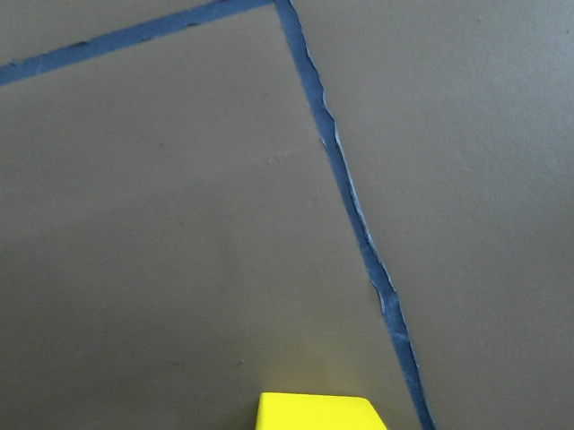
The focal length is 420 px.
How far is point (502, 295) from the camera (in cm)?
19.9
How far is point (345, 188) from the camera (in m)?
0.202
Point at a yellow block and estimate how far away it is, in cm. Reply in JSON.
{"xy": [283, 411], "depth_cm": 17.1}
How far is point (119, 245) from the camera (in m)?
0.197
